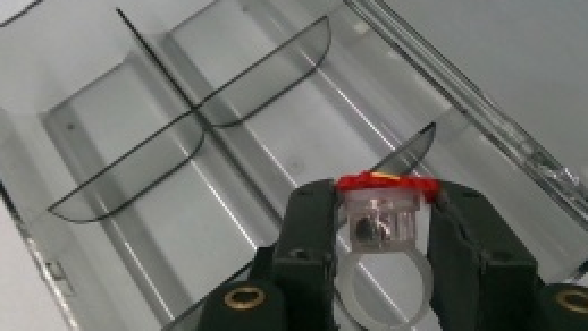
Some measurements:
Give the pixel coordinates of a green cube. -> green cube not found
